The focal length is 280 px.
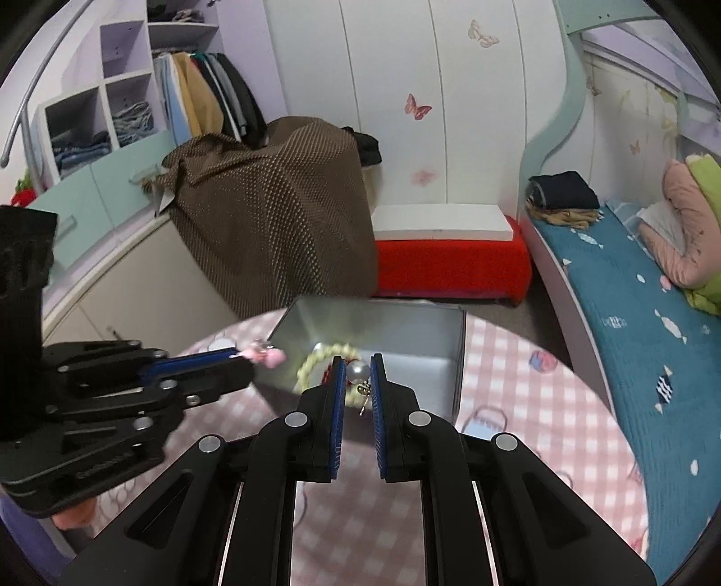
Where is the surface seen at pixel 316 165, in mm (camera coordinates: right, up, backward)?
(-114, 382, -726)

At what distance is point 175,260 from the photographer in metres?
0.800

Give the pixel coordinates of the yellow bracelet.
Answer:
(322, 356)

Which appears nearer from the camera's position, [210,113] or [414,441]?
[414,441]

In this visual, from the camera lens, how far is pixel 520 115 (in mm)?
920

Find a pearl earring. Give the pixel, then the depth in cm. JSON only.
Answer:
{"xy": [358, 372], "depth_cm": 13.0}

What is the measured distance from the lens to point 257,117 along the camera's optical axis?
3.478 feet

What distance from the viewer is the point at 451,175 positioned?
1228 millimetres

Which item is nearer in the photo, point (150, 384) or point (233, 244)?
point (150, 384)

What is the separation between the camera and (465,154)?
1.142m

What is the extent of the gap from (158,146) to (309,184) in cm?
63.8

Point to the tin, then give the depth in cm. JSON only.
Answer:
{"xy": [428, 329], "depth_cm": 22.6}

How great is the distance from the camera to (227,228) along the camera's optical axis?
77.1 centimetres

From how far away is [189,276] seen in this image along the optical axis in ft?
2.860

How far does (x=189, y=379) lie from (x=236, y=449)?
58 mm

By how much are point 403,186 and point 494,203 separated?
487 millimetres

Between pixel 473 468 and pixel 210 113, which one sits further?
pixel 210 113

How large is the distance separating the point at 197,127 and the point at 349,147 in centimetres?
59.9

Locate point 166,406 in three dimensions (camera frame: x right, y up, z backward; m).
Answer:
(-0.073, -0.041, -0.084)

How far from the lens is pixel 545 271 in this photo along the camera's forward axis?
2.992ft
